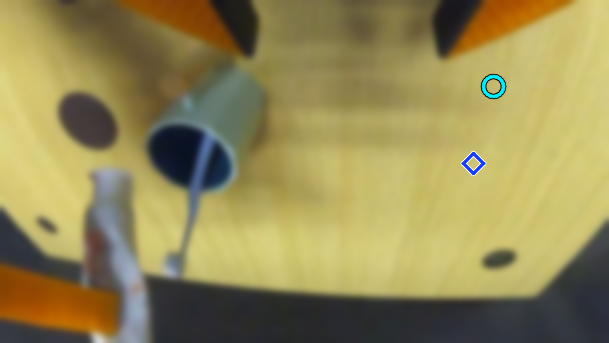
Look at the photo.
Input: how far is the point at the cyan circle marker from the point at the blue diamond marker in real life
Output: 4.3 inches
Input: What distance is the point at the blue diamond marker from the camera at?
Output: 14.0 inches
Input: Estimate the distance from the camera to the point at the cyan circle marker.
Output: 11.4 inches
